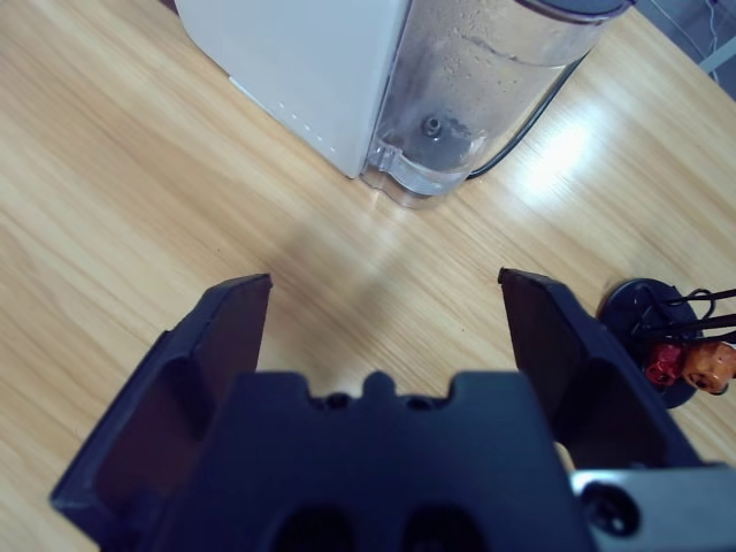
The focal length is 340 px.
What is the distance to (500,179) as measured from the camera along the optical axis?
0.981 ft

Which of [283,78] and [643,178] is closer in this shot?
[283,78]

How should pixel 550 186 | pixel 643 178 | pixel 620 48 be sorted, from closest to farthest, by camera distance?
pixel 550 186 < pixel 643 178 < pixel 620 48

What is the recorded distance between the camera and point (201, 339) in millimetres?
79

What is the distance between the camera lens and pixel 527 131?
1.029ft

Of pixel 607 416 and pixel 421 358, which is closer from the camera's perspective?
pixel 607 416

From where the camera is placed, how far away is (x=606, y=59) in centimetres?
35.8

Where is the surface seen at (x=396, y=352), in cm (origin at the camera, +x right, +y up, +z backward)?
(1.4, -4.4, -24.9)

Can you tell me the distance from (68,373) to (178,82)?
21.9cm

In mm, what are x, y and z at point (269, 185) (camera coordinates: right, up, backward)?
(-81, 80, -255)

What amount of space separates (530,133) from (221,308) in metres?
0.328

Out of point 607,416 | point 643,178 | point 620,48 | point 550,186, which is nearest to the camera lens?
point 607,416

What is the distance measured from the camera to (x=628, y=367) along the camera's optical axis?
0.235 feet

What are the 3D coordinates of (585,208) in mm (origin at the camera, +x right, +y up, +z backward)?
(191, 77, -312)

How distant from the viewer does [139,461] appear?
6.2 cm

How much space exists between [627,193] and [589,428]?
33.6 centimetres

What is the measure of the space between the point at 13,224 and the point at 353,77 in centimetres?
23.7

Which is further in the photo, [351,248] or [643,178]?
[643,178]

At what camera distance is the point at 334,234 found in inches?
10.14

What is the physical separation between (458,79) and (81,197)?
0.249 m

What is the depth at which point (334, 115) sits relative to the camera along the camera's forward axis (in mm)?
217

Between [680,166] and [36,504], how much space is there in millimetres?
595

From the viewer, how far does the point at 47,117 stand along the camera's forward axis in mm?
231
